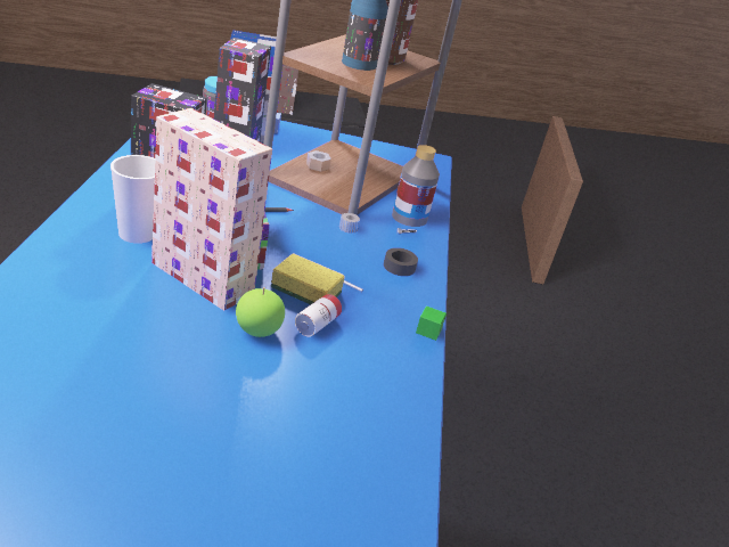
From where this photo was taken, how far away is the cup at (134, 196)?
1.001m
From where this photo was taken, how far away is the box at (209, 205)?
0.901m
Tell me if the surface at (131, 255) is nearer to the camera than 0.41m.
no
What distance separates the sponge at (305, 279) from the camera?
0.998m
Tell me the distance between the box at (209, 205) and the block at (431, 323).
0.325m
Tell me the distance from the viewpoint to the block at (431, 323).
0.979m
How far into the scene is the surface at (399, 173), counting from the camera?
1.382m
